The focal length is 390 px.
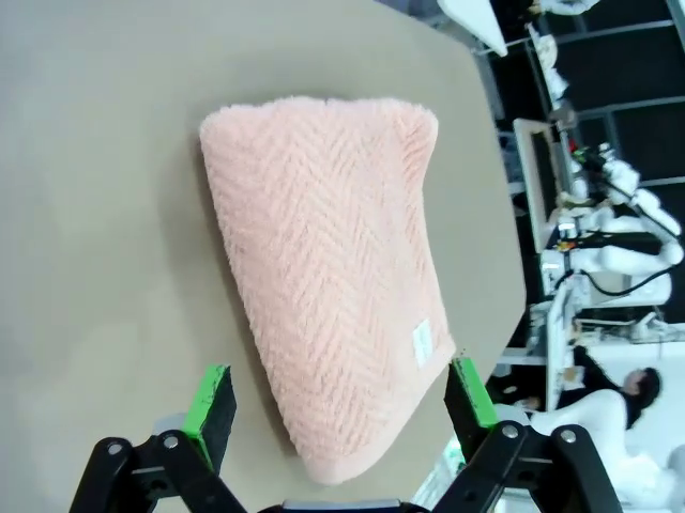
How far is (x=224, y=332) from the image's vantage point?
240 millimetres

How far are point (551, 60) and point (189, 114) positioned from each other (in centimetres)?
436.3

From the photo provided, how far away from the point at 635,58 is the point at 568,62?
33.15 inches

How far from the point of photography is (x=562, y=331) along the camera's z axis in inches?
74.87

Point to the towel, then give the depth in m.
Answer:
(328, 267), 0.248 m

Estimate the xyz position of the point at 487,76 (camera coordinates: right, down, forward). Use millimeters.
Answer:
(1558, -1993, 3634)

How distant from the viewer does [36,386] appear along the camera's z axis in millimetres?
145

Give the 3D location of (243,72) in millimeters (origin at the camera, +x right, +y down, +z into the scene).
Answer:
(-75, -144, 264)

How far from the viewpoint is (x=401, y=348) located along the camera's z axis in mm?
302

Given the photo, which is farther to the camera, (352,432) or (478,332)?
(478,332)

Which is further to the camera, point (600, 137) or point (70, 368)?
point (600, 137)

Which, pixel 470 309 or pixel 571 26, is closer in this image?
pixel 470 309

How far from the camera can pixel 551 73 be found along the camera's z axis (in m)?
3.392

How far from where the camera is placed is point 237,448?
237 mm

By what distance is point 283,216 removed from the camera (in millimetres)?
225

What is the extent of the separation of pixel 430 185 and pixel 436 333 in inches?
8.45

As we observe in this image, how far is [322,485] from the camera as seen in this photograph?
29.5cm

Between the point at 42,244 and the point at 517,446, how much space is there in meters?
0.218
